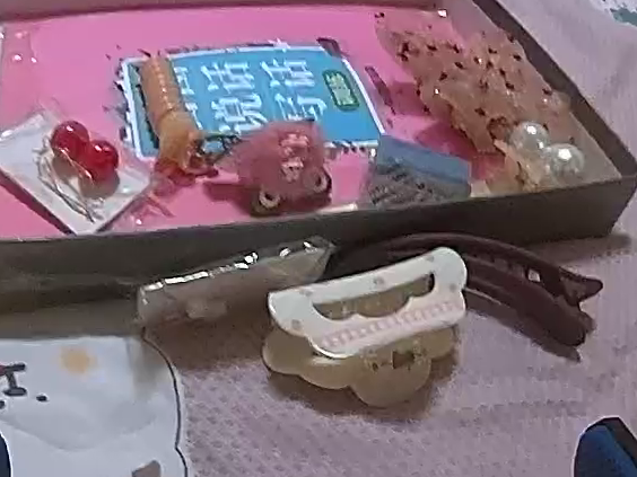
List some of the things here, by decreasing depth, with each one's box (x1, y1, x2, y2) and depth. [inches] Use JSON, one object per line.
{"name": "dark brown hair clip", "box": [326, 233, 602, 348], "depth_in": 10.1}
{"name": "clear plastic packet", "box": [137, 239, 335, 327], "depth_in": 8.9}
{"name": "cream hair claw clip", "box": [263, 247, 468, 407], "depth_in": 8.9}

